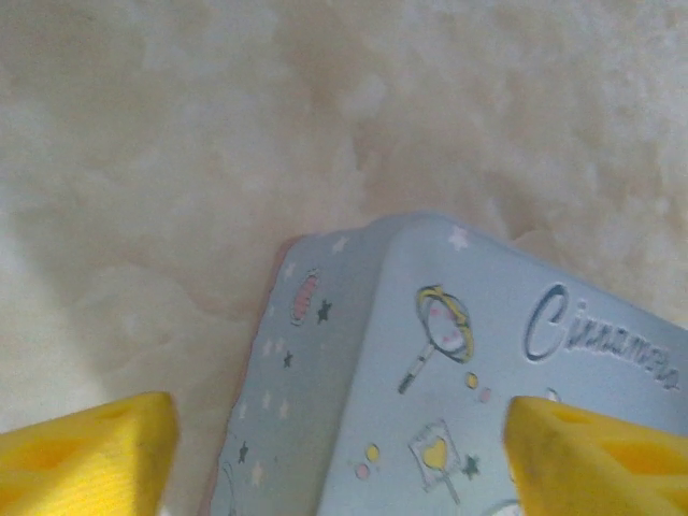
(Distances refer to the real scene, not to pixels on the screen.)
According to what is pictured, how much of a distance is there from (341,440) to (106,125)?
4.64 inches

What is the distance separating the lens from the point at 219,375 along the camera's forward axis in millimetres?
149

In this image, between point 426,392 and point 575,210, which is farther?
point 575,210

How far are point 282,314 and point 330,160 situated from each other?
0.066 meters

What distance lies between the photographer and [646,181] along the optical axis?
277 mm

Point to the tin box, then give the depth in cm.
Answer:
(430, 356), 9.7 cm

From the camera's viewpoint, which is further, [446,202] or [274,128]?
[446,202]

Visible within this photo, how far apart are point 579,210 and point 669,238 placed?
0.102 metres

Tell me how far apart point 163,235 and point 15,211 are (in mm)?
41

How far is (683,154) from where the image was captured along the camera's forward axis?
0.980 feet

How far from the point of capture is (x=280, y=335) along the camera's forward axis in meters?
0.135

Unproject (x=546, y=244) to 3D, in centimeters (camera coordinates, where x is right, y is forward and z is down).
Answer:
(11.5, 23.0, -0.9)

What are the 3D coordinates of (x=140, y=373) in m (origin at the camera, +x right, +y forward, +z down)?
(-0.064, 0.137, 0.037)

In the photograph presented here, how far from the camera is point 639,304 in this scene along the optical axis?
10.75 inches

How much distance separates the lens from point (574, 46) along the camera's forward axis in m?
0.241

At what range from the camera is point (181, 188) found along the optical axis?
0.143 meters

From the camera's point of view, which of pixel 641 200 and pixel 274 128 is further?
pixel 641 200

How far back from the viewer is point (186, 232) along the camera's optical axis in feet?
0.472
